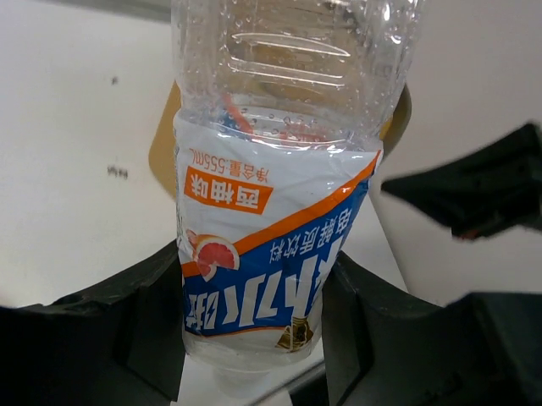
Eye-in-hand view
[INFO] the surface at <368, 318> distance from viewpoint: 0.068 metres
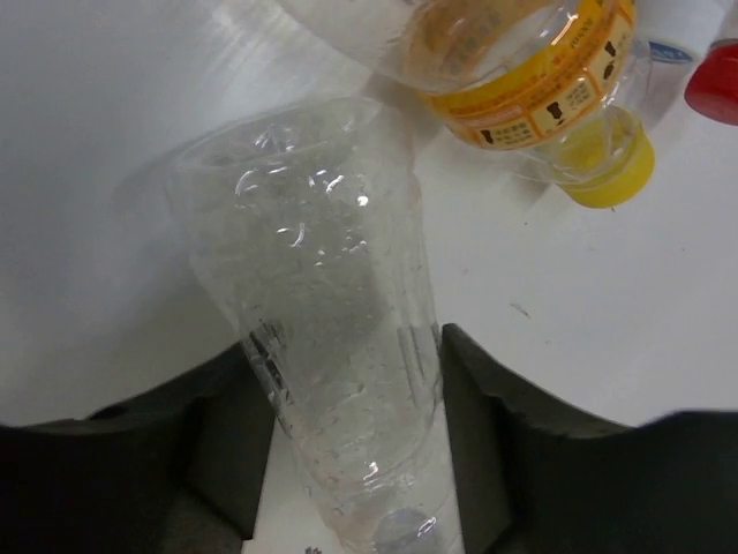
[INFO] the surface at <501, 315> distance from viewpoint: 0.209 metres
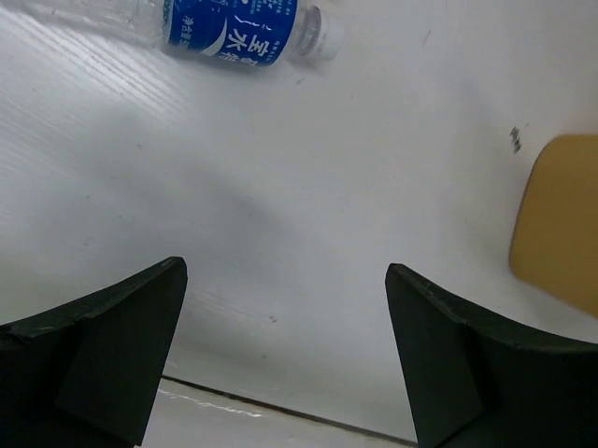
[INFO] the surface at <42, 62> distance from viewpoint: 0.223 metres
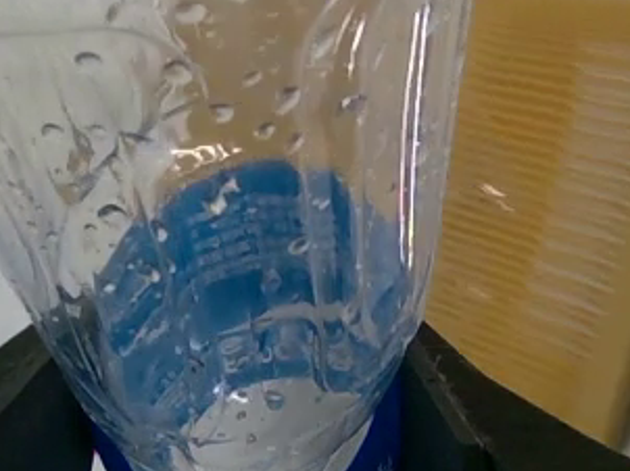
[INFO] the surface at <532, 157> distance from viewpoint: 0.359 metres
